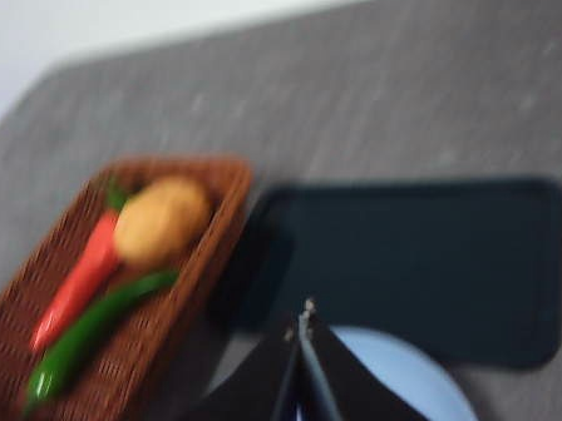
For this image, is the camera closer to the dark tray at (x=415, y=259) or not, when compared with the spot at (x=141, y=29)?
Yes.
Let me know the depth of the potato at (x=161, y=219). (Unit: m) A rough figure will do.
0.49 meters.
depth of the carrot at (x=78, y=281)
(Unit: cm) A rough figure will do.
52 centimeters.
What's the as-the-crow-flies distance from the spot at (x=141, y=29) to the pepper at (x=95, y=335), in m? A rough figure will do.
0.62 meters.
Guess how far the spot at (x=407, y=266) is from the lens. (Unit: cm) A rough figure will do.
43 centimeters.
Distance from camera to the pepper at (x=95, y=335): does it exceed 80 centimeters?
No.
